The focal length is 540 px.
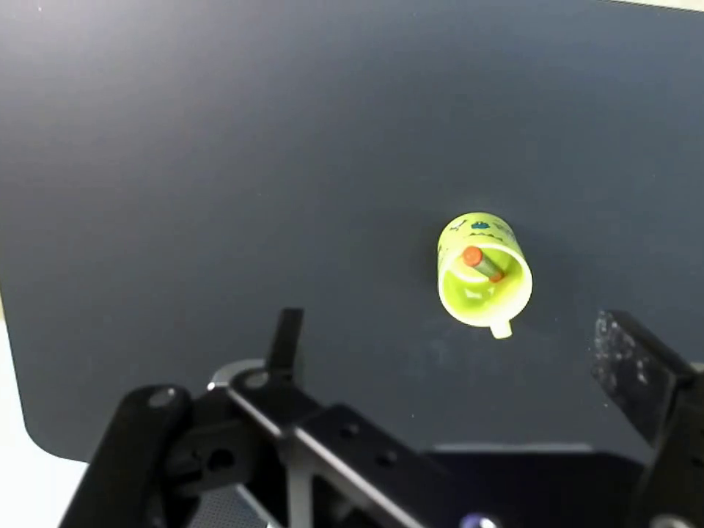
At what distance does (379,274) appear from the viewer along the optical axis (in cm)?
62.3

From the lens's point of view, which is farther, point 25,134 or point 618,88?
point 25,134

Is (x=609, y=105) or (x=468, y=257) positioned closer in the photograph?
(x=468, y=257)

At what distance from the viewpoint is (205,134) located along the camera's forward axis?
579mm

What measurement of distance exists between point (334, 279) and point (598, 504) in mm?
554

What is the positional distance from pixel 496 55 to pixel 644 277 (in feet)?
0.95

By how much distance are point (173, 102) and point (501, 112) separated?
13.32 inches

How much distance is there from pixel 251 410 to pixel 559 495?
2.24 inches

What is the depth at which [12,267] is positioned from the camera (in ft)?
2.23

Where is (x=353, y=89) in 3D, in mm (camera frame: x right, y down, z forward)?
(2, -176, 541)

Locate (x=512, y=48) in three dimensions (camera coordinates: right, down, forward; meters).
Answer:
(0.151, -0.203, 0.508)

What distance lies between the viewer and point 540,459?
0.310 feet

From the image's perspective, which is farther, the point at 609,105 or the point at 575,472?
the point at 609,105

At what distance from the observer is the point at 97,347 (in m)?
0.72

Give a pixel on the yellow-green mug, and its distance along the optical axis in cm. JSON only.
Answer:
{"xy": [485, 299], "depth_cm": 55.5}

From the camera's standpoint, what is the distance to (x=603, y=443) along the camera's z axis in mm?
685

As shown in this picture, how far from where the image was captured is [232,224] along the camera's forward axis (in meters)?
0.62

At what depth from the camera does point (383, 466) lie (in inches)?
3.27

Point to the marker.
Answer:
[485,265]
